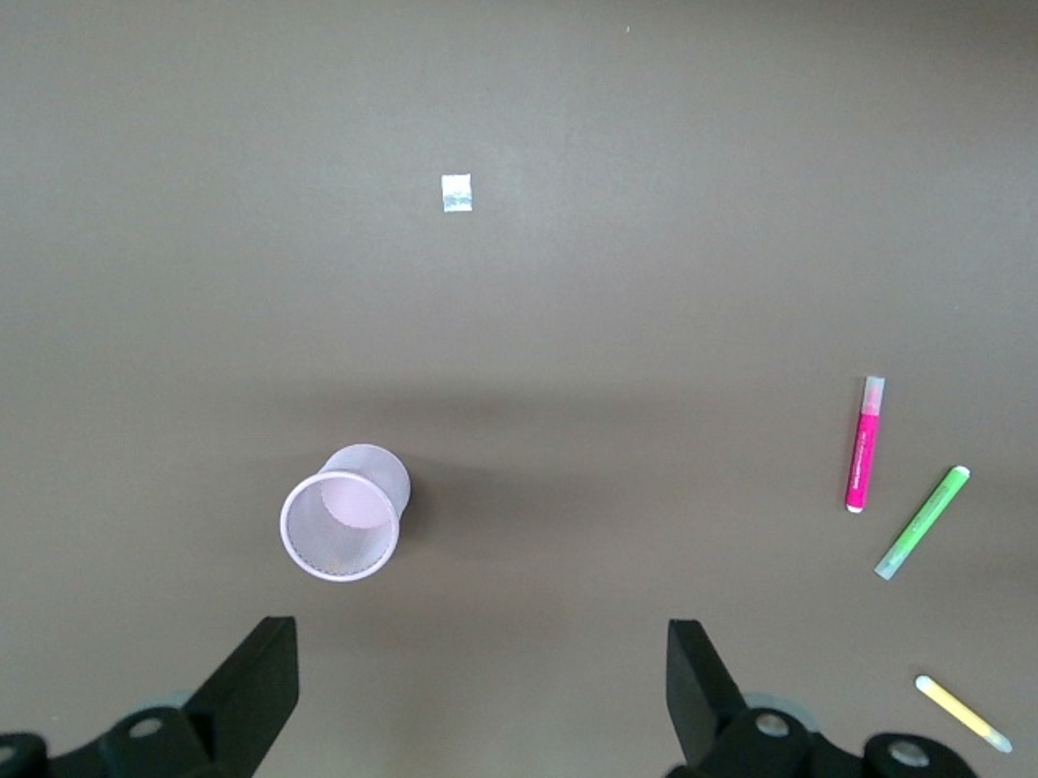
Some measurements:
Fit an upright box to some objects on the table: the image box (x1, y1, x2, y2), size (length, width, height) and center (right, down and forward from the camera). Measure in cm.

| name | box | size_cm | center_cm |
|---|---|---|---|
| white cup | [281, 444, 410, 582] | [9.5, 9.1, 9.4] | [-14.3, 10.0, 53.6] |

